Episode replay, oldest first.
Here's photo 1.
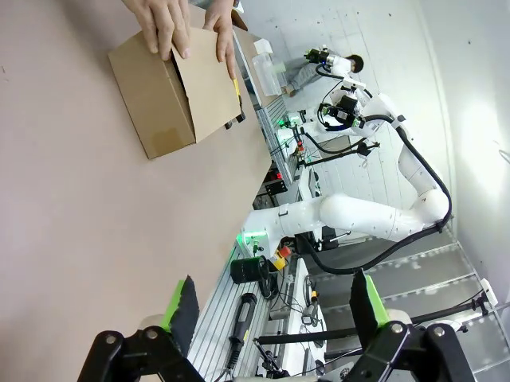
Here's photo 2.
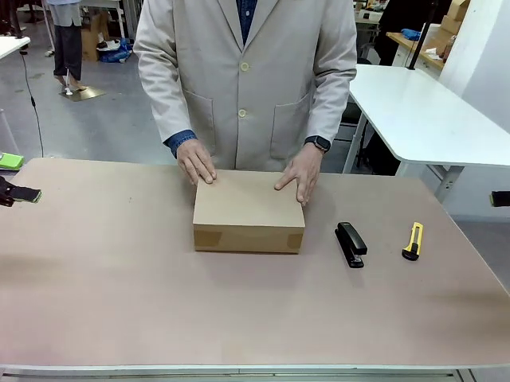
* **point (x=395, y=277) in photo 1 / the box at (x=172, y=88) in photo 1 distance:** 3.52 m
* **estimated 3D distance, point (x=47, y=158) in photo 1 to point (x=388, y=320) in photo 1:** 0.32 m
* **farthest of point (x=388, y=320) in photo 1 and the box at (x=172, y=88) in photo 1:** the box at (x=172, y=88) in photo 1
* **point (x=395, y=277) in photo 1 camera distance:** 3.15 m
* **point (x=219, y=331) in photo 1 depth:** 0.73 m
